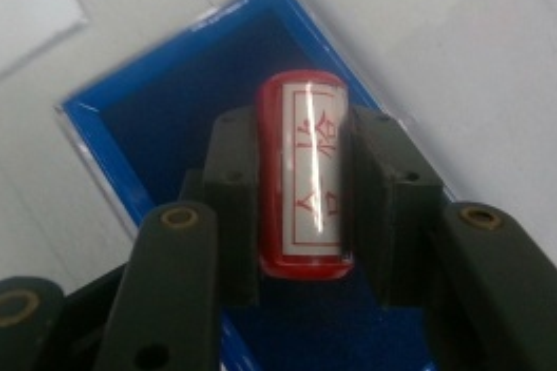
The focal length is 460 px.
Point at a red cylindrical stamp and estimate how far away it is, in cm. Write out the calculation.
Location: (302, 98)
Edges: (300, 72), (306, 279)
Apparent span = √((306 - 300)² + (279 - 72)²) = 207 px
Actual span ≈ 4.1 cm
Distance = focal length · actual span / apparent span = 460 · 4.1 / 207 = 9.1 cm
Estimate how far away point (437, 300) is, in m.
0.07
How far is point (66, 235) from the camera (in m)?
0.15
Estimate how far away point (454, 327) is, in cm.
6.6
